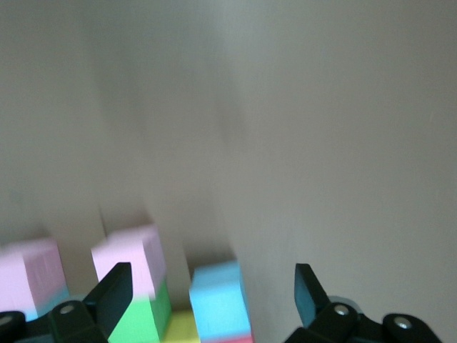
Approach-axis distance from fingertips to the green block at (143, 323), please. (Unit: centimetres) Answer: 13.8 centimetres
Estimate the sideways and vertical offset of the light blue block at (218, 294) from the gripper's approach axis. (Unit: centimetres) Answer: Left 0.3 centimetres; down 7.1 centimetres
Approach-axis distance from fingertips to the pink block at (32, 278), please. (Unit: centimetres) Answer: 14.4 centimetres
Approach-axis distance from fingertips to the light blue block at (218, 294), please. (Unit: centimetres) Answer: 11.3 centimetres
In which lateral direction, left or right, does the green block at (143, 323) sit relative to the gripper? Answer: Left
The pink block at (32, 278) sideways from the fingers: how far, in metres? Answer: Left 0.217 metres
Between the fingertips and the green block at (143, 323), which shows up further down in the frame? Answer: The green block at (143, 323)
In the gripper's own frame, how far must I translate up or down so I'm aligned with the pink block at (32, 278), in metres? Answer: Down 0.070 metres
